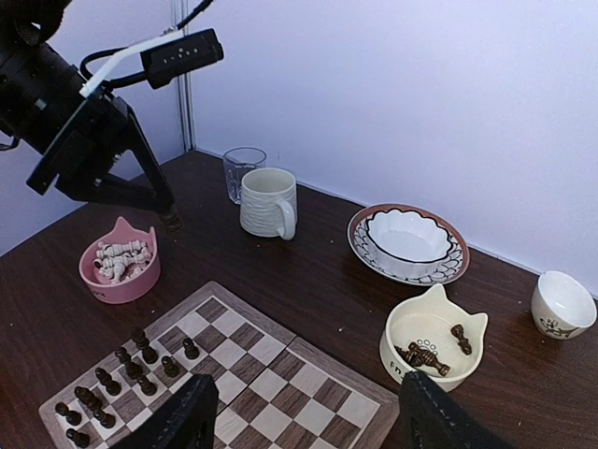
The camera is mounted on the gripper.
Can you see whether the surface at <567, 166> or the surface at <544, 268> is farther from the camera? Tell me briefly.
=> The surface at <544, 268> is the farther one.
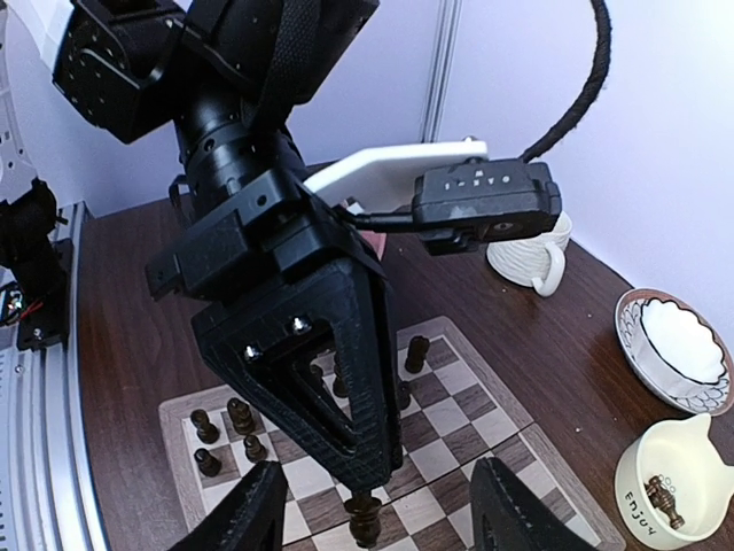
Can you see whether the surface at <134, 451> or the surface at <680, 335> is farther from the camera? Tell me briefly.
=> The surface at <680, 335> is the farther one.
